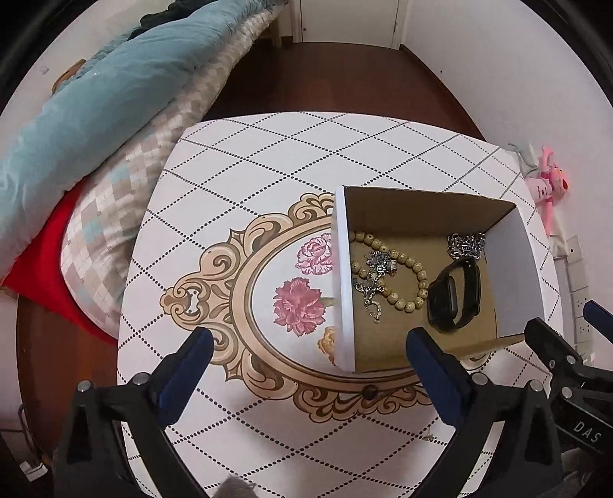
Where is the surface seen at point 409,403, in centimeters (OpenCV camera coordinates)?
(8.8, 12.4, 16.4)

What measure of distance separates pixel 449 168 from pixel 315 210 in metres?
0.194

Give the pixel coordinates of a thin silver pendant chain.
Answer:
(372, 284)

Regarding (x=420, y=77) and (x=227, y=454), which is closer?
(x=227, y=454)

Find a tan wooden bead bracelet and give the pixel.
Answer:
[399, 274]

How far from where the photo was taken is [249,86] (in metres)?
1.052

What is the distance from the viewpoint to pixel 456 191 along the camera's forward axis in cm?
23.9

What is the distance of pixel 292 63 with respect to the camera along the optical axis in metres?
1.172

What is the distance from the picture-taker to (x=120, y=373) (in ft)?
0.558

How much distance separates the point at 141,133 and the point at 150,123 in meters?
0.029

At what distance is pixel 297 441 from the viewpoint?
0.156m

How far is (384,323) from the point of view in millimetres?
188

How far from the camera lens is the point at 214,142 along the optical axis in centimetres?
27.2

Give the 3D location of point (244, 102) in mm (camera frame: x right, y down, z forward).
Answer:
(-328, -816, 987)

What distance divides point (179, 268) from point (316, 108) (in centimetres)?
105.5

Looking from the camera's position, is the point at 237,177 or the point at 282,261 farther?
the point at 237,177

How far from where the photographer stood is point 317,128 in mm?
274

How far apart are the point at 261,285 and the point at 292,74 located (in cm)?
145.7

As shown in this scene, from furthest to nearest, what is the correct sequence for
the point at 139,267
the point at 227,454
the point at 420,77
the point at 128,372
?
the point at 420,77 > the point at 139,267 > the point at 128,372 > the point at 227,454
